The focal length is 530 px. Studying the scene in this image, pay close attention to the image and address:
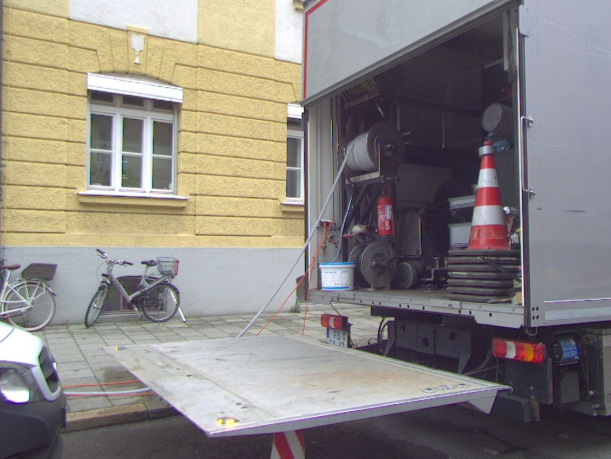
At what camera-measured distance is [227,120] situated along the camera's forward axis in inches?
378

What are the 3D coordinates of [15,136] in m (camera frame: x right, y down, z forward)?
(-4.37, -1.35, 7.94)

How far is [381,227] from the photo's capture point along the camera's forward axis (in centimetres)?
510

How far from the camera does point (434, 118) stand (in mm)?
5496

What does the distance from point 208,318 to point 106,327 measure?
5.49ft

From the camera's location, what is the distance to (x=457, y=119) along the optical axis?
5816 mm

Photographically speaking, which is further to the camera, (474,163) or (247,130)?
(247,130)

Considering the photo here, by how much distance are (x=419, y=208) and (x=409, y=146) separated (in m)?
0.73

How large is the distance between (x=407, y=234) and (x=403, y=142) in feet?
3.01

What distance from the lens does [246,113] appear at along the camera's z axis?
9892mm

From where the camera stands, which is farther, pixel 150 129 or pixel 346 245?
pixel 150 129

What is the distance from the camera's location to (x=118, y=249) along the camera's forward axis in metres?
8.68

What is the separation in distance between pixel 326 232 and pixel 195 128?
4.84 metres

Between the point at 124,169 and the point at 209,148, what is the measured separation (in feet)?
5.01

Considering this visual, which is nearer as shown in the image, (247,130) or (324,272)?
(324,272)

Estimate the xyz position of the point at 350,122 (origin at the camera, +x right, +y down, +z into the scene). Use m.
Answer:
(0.45, -1.03, 5.36)

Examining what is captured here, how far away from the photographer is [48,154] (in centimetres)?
813

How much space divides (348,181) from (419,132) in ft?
3.04

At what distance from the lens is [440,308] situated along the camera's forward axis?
12.2ft

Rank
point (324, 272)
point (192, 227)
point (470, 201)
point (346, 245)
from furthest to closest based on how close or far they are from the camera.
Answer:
1. point (192, 227)
2. point (346, 245)
3. point (324, 272)
4. point (470, 201)

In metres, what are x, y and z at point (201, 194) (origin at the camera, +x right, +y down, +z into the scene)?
(-1.84, -0.59, 9.38)

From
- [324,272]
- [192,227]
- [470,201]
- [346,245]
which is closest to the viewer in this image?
[470,201]

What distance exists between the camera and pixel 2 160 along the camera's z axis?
7.85m
